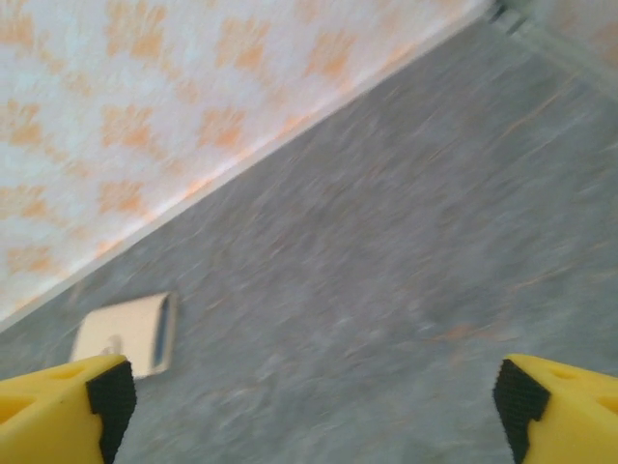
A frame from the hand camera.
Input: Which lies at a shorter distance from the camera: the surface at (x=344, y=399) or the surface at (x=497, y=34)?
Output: surface at (x=344, y=399)
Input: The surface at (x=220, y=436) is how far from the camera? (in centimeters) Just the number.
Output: 29.1
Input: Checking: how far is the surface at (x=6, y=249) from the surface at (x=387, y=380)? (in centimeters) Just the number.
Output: 44.1
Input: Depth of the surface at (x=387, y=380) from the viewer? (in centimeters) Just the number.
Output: 26.2
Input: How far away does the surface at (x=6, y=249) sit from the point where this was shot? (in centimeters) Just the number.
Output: 42.6
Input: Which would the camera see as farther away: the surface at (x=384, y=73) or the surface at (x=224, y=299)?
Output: surface at (x=384, y=73)
